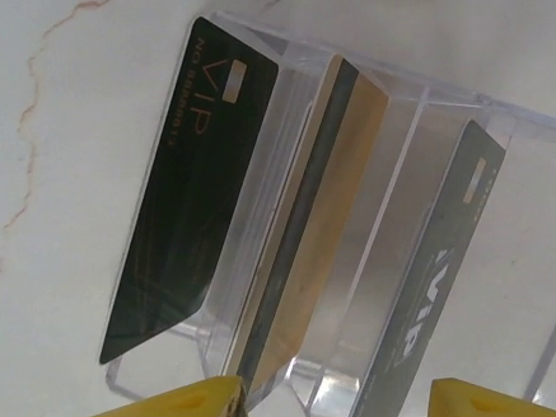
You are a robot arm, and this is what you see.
To line the gripper up with the credit cards seen at column 187, row 197, it should move 3.9 centimetres to the left and 1.9 centimetres up.
The along-axis distance from the fingertips to the credit cards seen at column 187, row 197 works out to 5.1 centimetres.
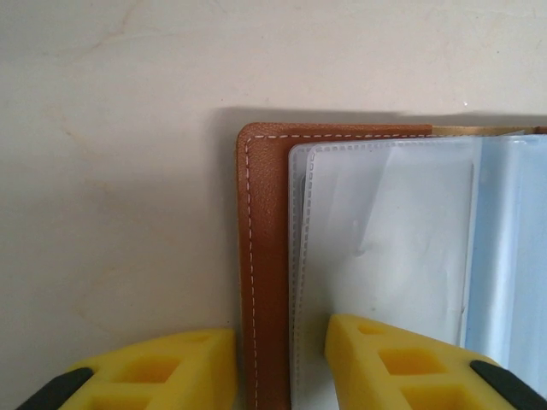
To line the gripper up with the card holder seen at column 266, row 257, it should move 0.3 centimetres to the left and 2.3 centimetres up.
